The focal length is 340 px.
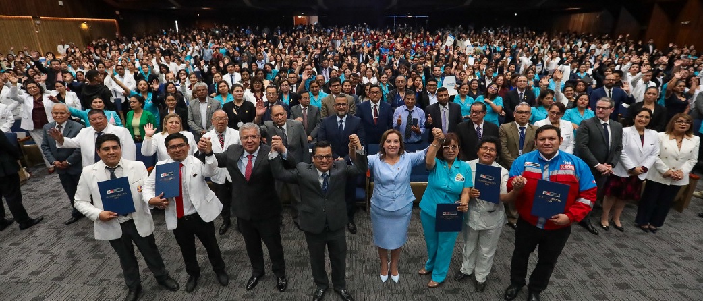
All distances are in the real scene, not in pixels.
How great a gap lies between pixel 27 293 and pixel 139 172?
67.6 inches

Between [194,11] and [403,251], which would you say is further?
[194,11]

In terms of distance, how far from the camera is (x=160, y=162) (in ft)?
9.38

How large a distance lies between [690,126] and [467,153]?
234cm

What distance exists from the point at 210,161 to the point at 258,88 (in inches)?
128

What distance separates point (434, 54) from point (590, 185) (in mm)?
9933

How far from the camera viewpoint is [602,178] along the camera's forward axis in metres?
4.10

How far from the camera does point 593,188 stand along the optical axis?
2561 mm

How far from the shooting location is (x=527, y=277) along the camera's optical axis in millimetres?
3434

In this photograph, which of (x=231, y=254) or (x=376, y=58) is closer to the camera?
(x=231, y=254)

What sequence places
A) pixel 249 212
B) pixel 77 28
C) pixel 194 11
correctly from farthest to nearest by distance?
1. pixel 194 11
2. pixel 77 28
3. pixel 249 212

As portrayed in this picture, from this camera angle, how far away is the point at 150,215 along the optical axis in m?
2.99

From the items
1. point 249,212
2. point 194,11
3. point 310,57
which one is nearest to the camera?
point 249,212

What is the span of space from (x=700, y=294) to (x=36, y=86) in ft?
28.5

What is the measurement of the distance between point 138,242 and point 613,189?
517 cm

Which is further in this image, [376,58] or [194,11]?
[194,11]

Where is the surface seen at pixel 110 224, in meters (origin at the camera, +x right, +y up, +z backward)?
(-1.98, -0.61, -2.81)

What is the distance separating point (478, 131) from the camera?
4.22 metres

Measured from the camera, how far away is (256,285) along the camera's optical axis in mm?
3262

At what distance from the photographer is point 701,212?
4523mm

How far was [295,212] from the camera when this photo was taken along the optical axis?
4.23 m

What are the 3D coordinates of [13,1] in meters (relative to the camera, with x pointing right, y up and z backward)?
(-13.37, 5.88, -13.52)

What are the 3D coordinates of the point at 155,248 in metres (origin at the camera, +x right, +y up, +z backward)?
(-1.79, -0.90, -3.12)
